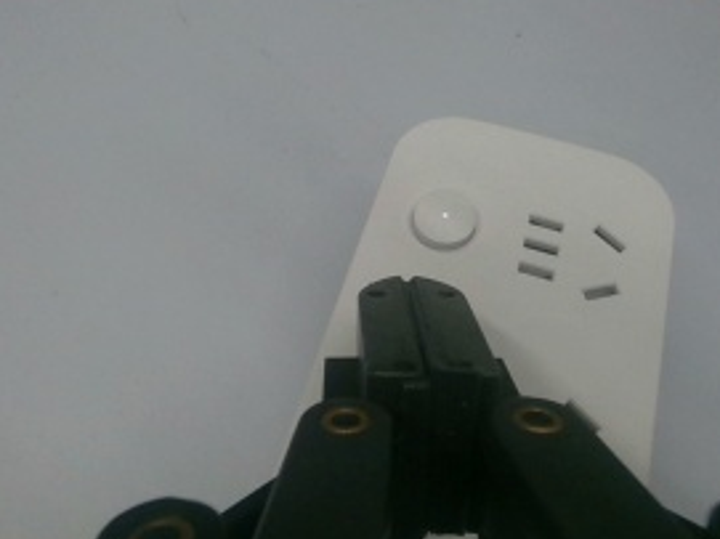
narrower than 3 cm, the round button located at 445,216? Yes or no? Yes
